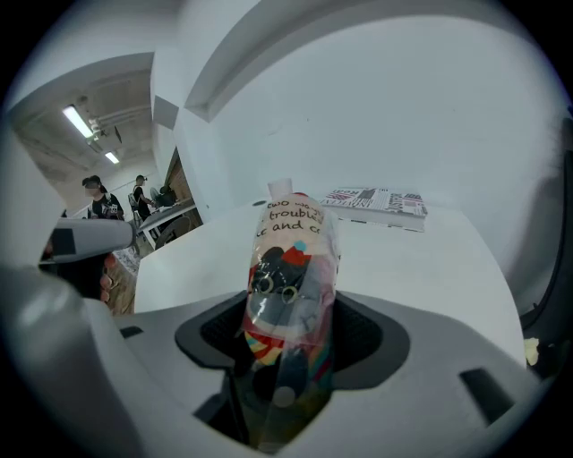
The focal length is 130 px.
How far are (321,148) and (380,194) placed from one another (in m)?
0.244

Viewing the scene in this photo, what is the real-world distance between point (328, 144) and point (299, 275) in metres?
0.449

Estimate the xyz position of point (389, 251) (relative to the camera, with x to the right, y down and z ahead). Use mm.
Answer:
(165, 41, 187)

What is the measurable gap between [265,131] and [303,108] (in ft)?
0.665

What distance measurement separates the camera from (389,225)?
0.245 meters

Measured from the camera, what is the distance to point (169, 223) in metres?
1.259

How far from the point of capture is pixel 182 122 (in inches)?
24.15

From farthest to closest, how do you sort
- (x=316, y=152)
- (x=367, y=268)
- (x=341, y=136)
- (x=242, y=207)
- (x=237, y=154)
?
(x=237, y=154), (x=242, y=207), (x=316, y=152), (x=341, y=136), (x=367, y=268)

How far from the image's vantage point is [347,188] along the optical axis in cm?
41.4

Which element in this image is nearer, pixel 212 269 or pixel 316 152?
pixel 212 269

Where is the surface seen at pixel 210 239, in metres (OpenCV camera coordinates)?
(-0.225, 0.038, 0.362)

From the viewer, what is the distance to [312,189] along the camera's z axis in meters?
0.519

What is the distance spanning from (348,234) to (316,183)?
300 mm

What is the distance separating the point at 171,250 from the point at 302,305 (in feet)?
1.522

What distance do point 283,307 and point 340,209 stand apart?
29.0 cm

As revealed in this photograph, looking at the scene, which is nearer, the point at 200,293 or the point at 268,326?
the point at 268,326

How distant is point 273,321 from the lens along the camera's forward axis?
73 millimetres

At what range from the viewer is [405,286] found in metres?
0.128

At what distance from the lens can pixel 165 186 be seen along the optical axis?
2053 mm

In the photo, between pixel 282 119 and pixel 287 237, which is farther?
pixel 282 119

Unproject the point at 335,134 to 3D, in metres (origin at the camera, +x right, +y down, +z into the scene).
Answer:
(0.148, -0.289, 0.364)

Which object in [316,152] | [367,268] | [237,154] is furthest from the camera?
[237,154]

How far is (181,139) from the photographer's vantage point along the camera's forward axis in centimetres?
72.8
